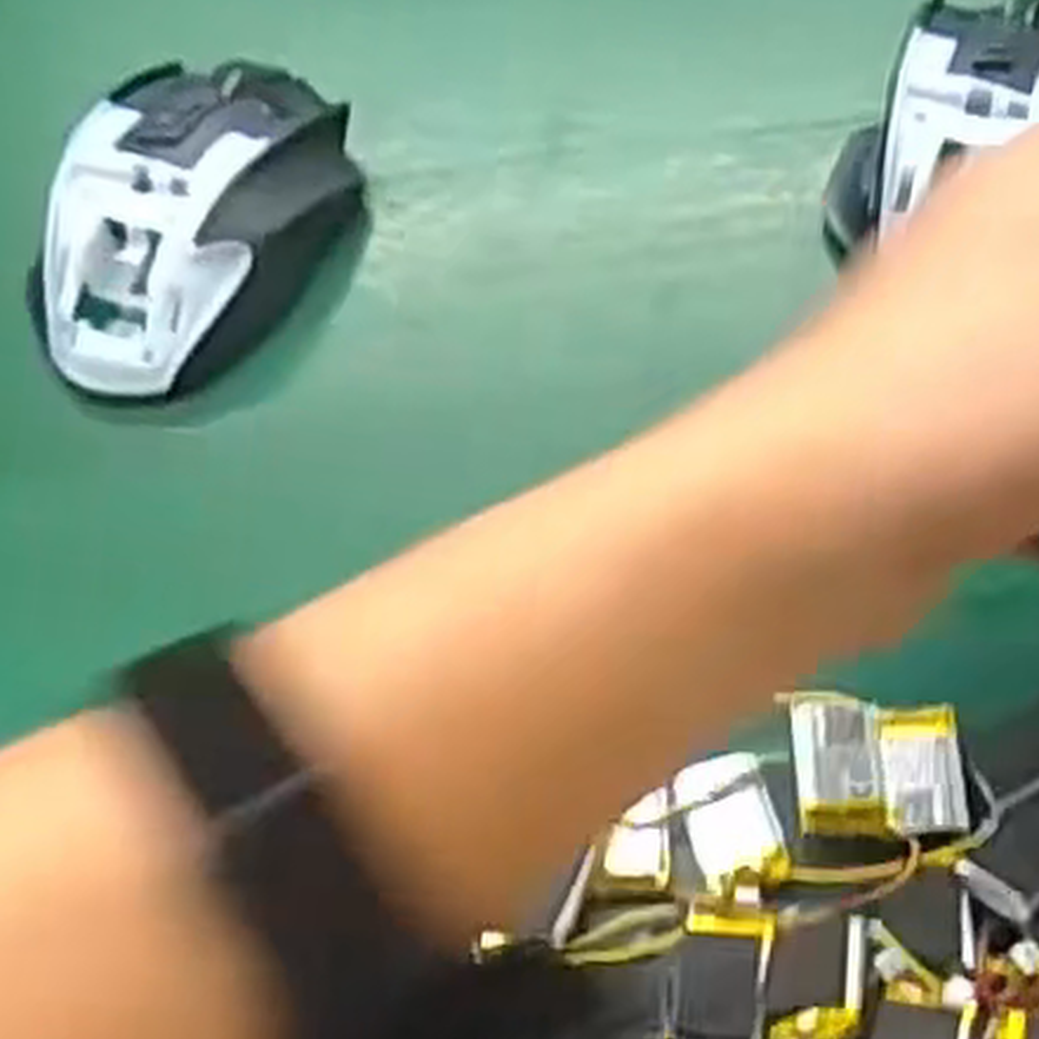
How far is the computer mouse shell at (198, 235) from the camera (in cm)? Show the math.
Opposite edges: (174, 64), (174, 403)
Actual size ~ 9.8 cm
Size in the image = 403 - 64 = 339 px
Focal length ~ 1590 px
Distance = focal length * actual size / size in the image = 1590 * 9.8 / 339 = 46.0 cm
